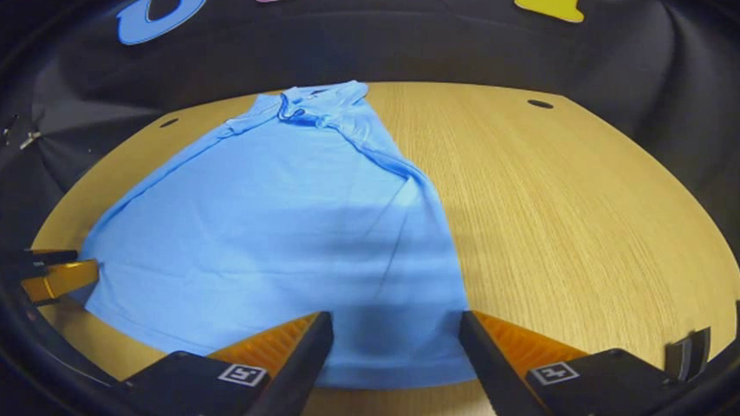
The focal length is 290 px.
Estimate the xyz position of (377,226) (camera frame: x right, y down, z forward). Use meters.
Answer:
(0.006, 0.017, 0.218)

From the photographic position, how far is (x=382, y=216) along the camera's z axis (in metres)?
0.228

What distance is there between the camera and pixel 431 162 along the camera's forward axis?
0.970ft

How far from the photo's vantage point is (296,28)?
0.468m

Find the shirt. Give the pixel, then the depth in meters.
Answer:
[282, 229], 0.223 meters

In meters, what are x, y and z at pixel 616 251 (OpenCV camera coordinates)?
(0.215, 0.044, 0.168)

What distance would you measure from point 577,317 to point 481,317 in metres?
0.080

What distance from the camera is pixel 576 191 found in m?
0.240

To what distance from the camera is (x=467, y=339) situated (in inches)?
4.79

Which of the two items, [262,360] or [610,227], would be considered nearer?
[262,360]

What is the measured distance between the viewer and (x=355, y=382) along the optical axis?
123 mm

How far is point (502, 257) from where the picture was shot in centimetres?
18.2

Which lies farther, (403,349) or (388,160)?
(388,160)

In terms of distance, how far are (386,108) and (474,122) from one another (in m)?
0.152

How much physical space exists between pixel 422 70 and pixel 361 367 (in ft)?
2.197

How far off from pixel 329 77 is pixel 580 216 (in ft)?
2.040

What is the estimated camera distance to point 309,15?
1.441ft
